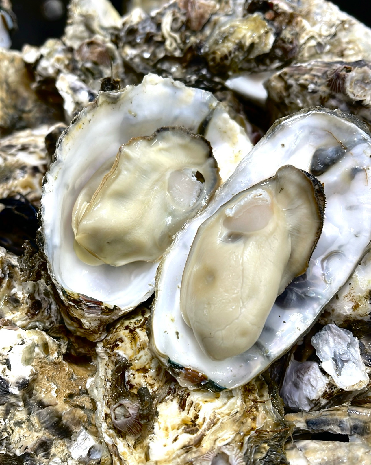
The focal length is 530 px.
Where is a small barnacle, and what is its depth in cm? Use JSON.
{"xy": [133, 412], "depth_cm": 18.8}
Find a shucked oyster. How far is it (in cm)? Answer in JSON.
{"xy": [100, 153], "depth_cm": 22.3}
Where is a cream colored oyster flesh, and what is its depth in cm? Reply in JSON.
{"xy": [248, 260], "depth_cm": 18.3}
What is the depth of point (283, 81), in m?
0.237
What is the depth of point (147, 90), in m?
0.218
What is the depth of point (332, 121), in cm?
19.9
